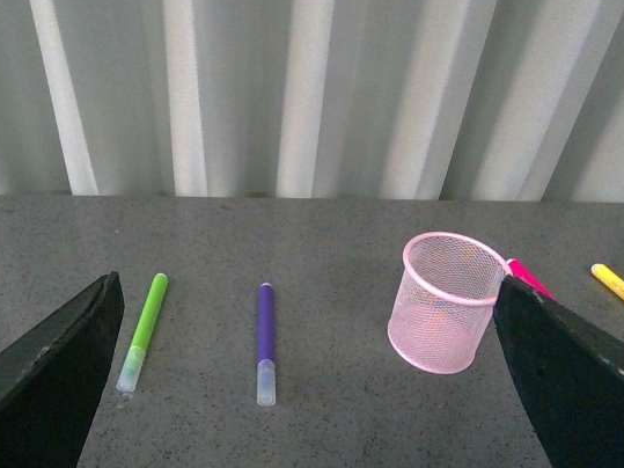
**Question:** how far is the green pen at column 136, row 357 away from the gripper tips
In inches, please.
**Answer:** Approx. 14 inches.

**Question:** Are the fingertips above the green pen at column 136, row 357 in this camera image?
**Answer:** Yes.

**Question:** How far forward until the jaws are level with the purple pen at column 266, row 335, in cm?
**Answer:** Approx. 23 centimetres.

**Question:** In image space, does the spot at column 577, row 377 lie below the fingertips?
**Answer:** Yes.

